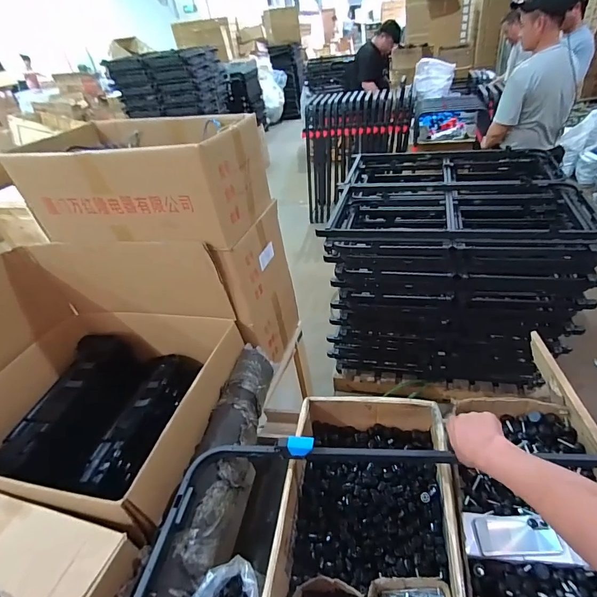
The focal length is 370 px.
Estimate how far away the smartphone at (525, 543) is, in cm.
76.5
